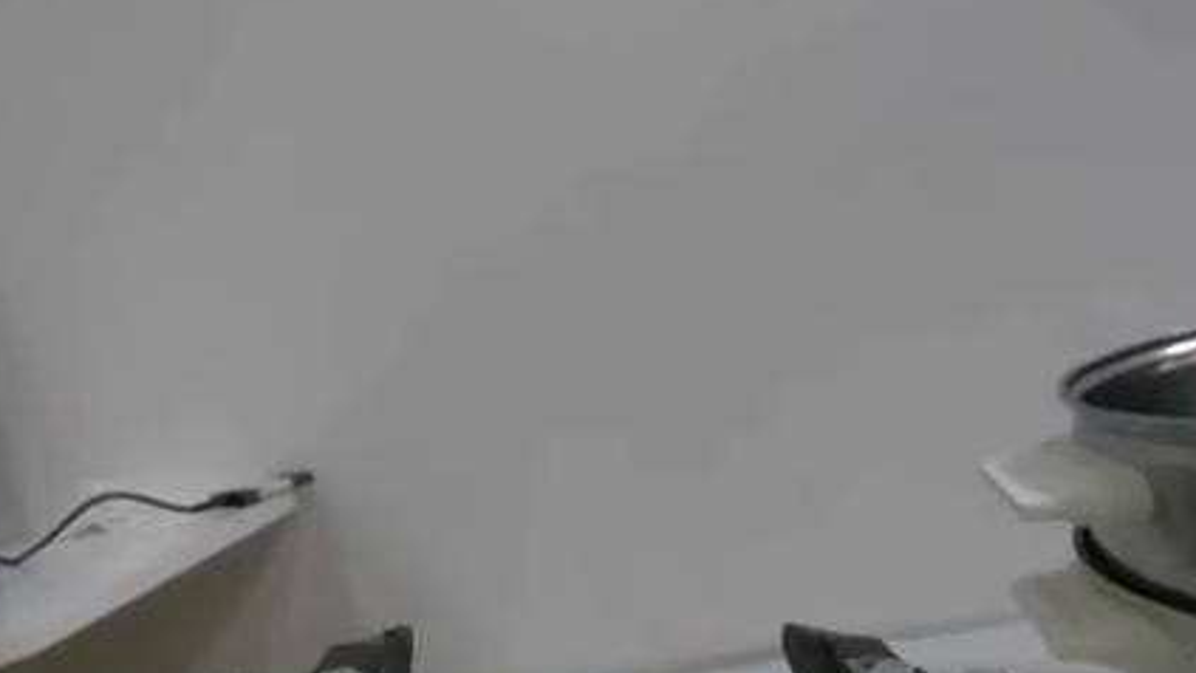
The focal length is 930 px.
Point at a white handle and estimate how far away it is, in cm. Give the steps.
Pixel: (1061, 482)
Endpoints: (988, 480), (1143, 480)
Span in pixels = 1143 - 988 = 155 px
Physical span ≈ 5.8 cm
Depth = focal length · physical span / span in pixels = 930 · 5.8 / 155 = 34.8 cm
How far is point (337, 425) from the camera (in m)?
0.75
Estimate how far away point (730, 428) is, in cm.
70.7
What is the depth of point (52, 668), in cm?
82.3
